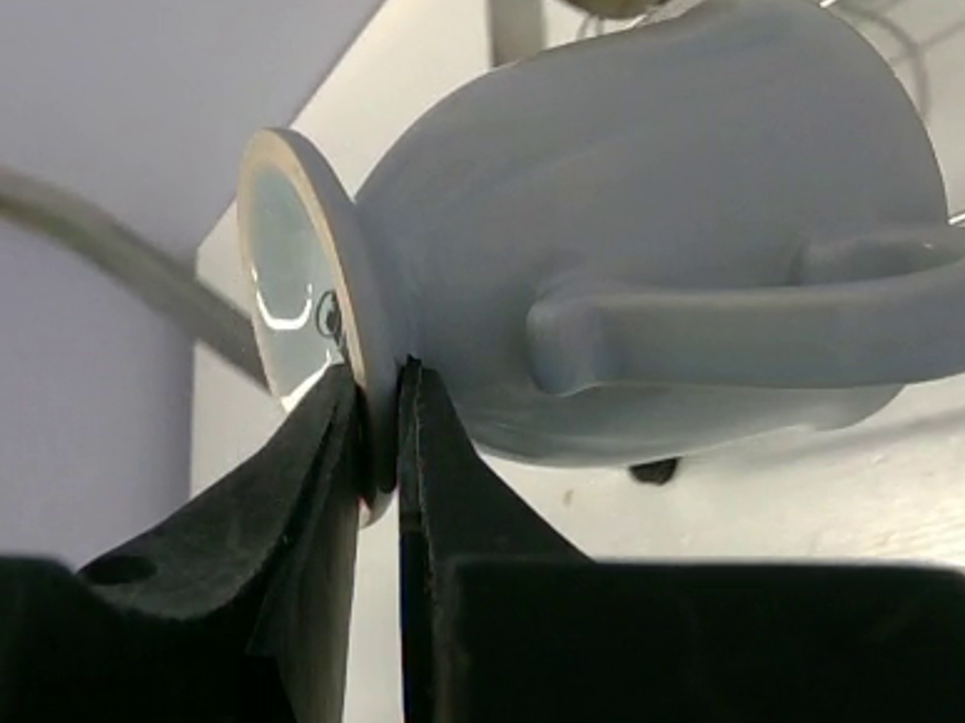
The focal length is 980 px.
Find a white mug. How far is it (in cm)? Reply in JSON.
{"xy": [647, 238], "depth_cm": 15.0}
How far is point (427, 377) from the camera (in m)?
0.138
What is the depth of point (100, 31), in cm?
71.5
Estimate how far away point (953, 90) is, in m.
0.306
